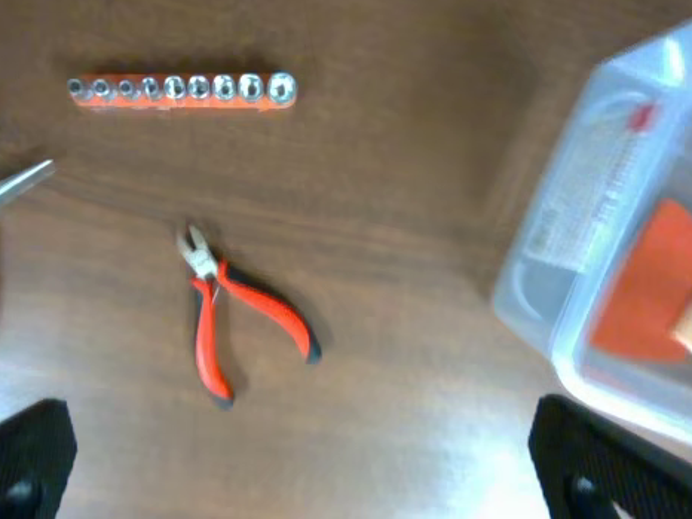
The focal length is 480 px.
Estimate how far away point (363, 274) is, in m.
0.291
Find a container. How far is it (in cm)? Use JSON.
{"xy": [671, 130], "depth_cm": 18.7}
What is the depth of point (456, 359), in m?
0.303
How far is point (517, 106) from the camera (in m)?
0.282
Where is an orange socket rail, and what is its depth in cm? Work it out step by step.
Position in the image: (220, 89)
Edge pixels: (70, 94), (296, 91)
Size in pixels = √((296 − 70)² + (94 − 91)²) = 226 px
Physical size ≈ 12.0 cm
Depth = focal length × physical size / size in pixels = 480 × 12.0 / 226 = 25.5 cm
